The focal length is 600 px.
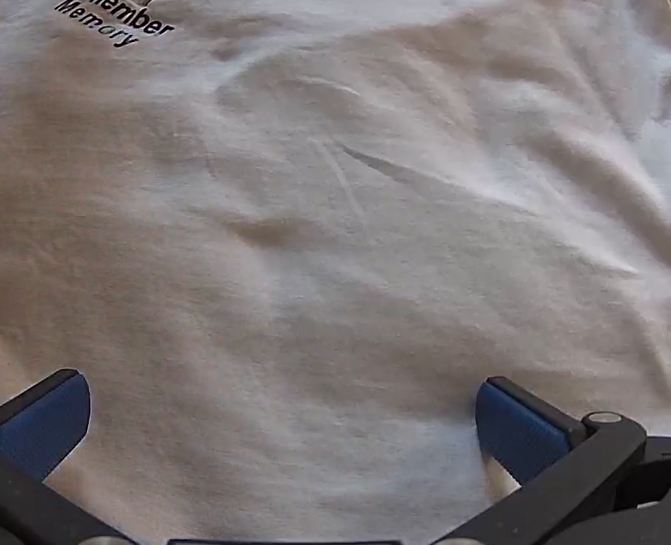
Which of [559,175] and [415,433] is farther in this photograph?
[559,175]

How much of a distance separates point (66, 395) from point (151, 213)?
0.082 metres

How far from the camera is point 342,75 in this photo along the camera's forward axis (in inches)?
8.23

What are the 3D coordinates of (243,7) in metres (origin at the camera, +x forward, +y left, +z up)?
(0.233, 0.037, 0.110)

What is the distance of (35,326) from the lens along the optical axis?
6.61 inches

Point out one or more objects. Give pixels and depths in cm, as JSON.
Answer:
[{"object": "white long-sleeved shirt", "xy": [305, 168], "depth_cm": 19.1}]

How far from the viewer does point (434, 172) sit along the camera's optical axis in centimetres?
18.8

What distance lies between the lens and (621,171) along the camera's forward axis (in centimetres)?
18.7

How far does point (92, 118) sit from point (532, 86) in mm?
163

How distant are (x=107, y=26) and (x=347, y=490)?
0.694 ft

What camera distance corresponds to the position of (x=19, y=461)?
0.096 m

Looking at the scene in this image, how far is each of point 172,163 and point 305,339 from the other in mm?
77

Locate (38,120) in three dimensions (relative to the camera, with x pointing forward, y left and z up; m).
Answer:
(0.207, 0.114, 0.058)

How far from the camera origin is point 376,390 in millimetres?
158

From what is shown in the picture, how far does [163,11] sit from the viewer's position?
23.7cm

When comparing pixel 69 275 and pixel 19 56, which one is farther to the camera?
pixel 19 56

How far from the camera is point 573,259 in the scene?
171 millimetres

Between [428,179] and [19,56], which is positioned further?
[19,56]
